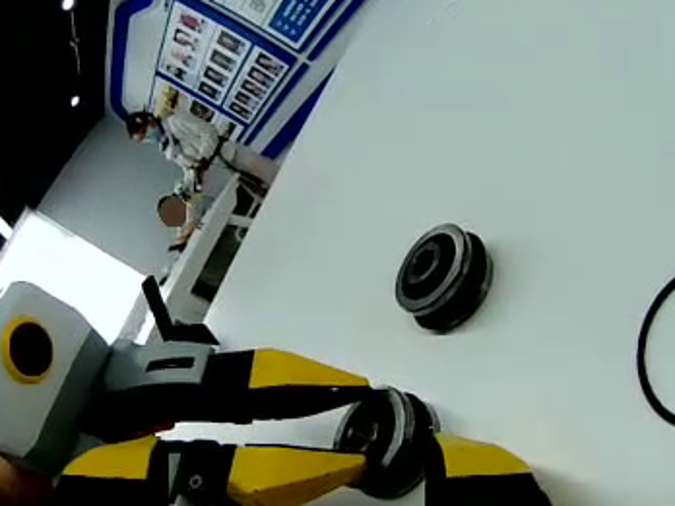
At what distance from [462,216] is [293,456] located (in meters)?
0.14

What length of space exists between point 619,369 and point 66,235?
14.582 feet

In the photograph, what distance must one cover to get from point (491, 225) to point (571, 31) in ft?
0.42

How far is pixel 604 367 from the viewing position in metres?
0.10

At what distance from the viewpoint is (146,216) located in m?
3.95

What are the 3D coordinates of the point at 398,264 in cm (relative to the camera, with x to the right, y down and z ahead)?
(3.4, 0.6, 22.7)

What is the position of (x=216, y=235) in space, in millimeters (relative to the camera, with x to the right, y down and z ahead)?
(-606, -88, 1989)

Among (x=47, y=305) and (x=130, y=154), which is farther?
(x=130, y=154)

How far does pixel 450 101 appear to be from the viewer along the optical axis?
0.28 metres

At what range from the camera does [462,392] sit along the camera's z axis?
137 millimetres

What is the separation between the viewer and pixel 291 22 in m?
2.37

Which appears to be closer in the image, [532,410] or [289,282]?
[532,410]

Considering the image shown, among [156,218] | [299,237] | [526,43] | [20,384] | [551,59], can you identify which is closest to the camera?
[20,384]

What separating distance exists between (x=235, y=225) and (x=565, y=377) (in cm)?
219.8

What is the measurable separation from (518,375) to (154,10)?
333.3cm

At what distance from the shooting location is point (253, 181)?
2.25m

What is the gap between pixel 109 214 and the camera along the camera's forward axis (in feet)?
12.39

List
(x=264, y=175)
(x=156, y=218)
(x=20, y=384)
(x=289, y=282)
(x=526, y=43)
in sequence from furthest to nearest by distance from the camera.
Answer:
(x=156, y=218)
(x=264, y=175)
(x=289, y=282)
(x=526, y=43)
(x=20, y=384)

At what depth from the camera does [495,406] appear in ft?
0.40

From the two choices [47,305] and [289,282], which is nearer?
[47,305]

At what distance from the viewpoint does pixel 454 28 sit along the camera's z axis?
0.35 metres

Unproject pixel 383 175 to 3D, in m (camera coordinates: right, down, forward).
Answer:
(0.036, -0.061, 0.317)
